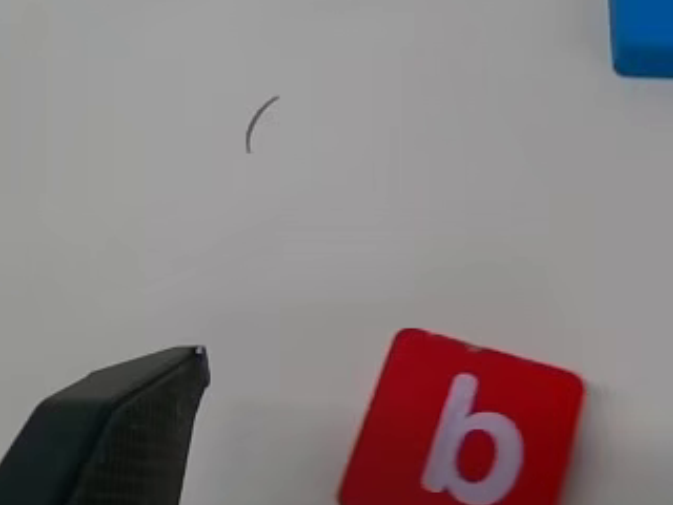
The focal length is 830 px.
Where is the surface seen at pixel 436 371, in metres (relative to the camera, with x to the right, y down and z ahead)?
(0.014, 0.017, 0.116)

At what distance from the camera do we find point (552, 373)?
11.4 centimetres

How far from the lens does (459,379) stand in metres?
0.115

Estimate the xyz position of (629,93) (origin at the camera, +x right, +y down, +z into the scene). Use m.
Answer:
(0.055, -0.030, 0.152)

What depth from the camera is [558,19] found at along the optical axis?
0.162 m

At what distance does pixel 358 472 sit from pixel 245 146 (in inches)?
2.65

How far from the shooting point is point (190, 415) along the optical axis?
0.095 metres

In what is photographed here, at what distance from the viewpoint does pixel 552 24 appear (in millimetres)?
162

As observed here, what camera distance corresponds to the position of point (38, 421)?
0.075 m

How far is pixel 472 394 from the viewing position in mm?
114

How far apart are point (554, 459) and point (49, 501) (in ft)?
0.221

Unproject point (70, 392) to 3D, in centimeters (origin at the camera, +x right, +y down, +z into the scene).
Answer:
(-2.6, 1.4, 8.4)

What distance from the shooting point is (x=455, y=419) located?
112mm

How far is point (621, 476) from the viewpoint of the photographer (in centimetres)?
11.4
